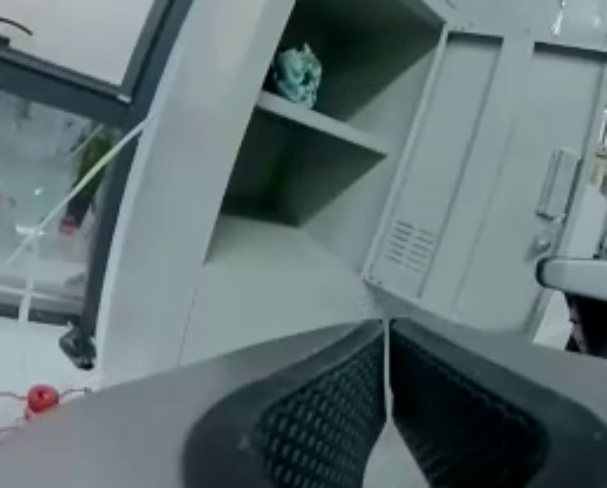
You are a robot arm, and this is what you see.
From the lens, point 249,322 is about 47 cm away.
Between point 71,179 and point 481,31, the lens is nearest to point 481,31.
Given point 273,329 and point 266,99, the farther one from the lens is point 273,329.
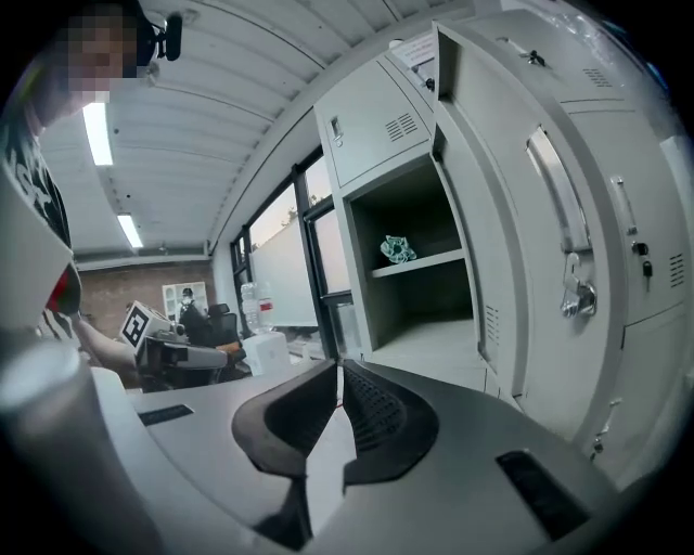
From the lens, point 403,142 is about 30 cm away.
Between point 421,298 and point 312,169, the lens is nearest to point 421,298.
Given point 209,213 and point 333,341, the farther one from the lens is point 209,213.
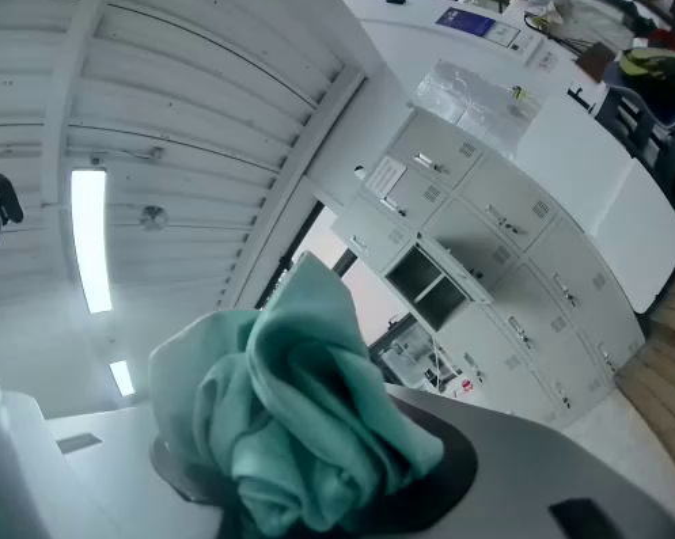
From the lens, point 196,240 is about 181 cm away.
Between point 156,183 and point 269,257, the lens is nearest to point 156,183.
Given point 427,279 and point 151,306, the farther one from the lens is point 151,306.
